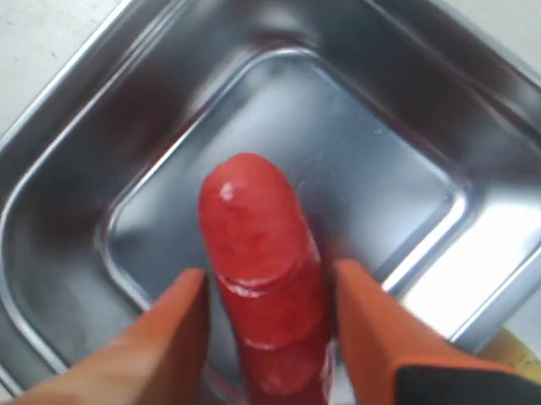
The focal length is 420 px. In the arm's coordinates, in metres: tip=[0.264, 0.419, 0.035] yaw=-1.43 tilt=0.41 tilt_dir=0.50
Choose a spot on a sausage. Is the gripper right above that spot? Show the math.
Sausage: at (258, 245)
Where the gripper would land: (275, 302)
Error right in the picture ≈ -0.002 m
Error up in the picture ≈ 0.019 m
Picture right, in the arm's axes = (cos(yaw), sin(yaw)) = (cos(-1.43), sin(-1.43)) = (0.140, -0.990)
Picture up, in the arm's axes = (-sin(yaw), cos(yaw)) = (0.990, 0.140)
Move = error right × picture right + error up × picture up = -0.002 × (0.140, -0.990) + 0.019 × (0.990, 0.140) = (0.019, 0.005) m
Goal = tip + move = (0.264, 0.419) + (0.019, 0.005) = (0.283, 0.424) m
Length of the move = √(0.019² + 0.005²) = 0.01965 m
Lined up (within 0.02 m)? 0.01965 < 0.02, so yes
